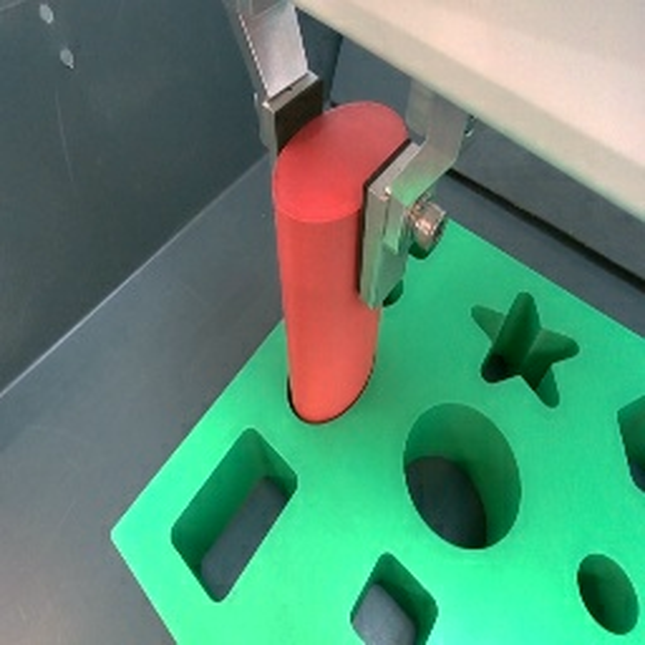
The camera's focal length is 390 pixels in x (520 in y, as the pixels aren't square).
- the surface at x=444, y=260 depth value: 25 cm.
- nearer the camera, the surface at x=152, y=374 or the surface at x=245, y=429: The surface at x=245, y=429.
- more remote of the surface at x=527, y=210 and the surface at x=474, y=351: The surface at x=527, y=210.
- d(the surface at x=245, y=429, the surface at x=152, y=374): 11 cm.
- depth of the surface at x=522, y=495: 18 cm.
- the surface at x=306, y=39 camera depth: 38 cm.
